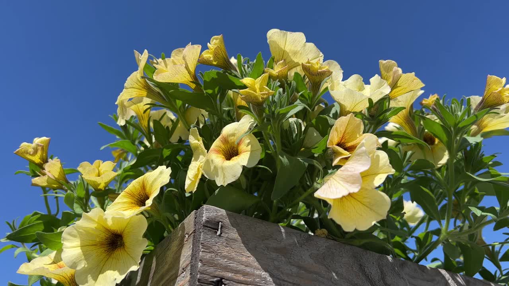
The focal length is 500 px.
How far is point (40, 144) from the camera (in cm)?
51.7
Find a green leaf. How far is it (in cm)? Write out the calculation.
Pixel: (232, 199)
Edges: (208, 198), (258, 200)
Size in pixels = √((258 − 208)² + (200 − 198)²) = 50 px
True size ≈ 3.9 cm
Distance = focal length × true size / size in pixels = 500 × 3.9 / 50 = 39.0 cm
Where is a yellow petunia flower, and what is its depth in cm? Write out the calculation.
Pixel: (358, 190)
Edges: (343, 229), (376, 150)
Size in pixels = √((376 − 343)² + (229 − 150)²) = 86 px
True size ≈ 5.9 cm
Distance = focal length × true size / size in pixels = 500 × 5.9 / 86 = 34.3 cm
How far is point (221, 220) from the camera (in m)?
0.367
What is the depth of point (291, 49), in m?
0.467
